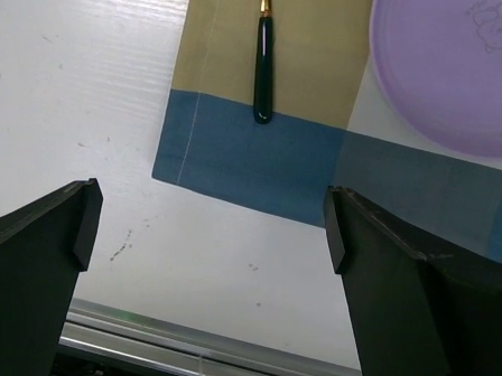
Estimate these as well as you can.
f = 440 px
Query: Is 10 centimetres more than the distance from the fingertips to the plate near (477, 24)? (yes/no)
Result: no
